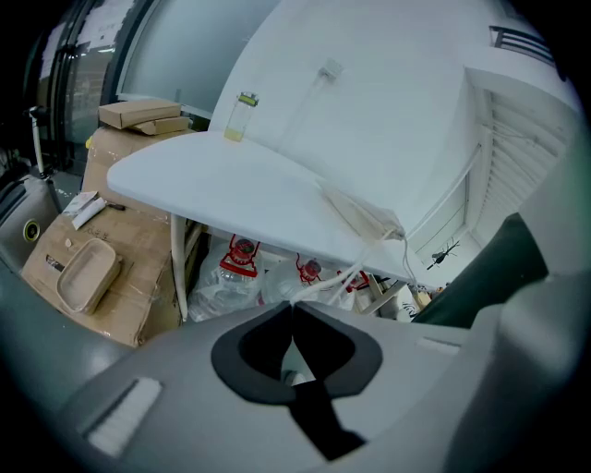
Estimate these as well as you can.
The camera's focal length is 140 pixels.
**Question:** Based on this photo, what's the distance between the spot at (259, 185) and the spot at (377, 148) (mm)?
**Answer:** 879 millimeters

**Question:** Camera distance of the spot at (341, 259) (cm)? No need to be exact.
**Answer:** 23 centimeters

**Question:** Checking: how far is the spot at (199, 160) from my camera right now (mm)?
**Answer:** 220 millimeters

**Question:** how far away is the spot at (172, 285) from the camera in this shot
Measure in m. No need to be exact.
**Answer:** 0.34 meters

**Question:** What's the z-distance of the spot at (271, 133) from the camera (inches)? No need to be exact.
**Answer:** 23 inches

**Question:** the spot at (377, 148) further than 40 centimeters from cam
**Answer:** yes

